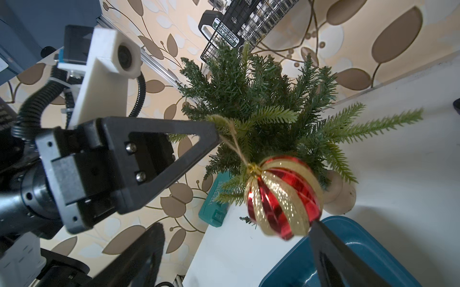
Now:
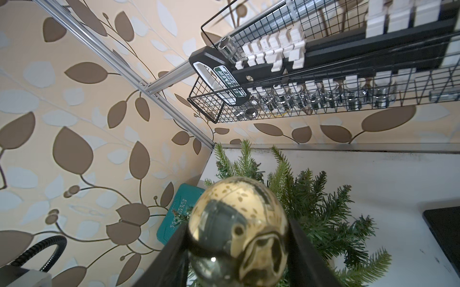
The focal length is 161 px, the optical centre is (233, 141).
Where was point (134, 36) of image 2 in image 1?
[178, 50]
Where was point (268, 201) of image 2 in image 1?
moved
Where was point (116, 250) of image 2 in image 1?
[167, 220]
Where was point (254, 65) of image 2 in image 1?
[232, 2]
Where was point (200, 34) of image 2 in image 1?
hidden
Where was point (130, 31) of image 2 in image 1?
[175, 48]
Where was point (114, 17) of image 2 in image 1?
[166, 41]
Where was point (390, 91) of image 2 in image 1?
out of view
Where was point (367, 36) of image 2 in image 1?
out of view
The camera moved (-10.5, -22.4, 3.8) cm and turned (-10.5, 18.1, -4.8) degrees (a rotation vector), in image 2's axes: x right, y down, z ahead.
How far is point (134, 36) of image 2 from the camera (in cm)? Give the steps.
In image 1: (178, 50)
Lens distortion: small, but non-square pixels can throw off triangulation
Depth by eye ≈ 50.5 cm
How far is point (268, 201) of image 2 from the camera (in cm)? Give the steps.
In image 1: it moved, so can't triangulate
Depth by eye ≈ 8.9 cm
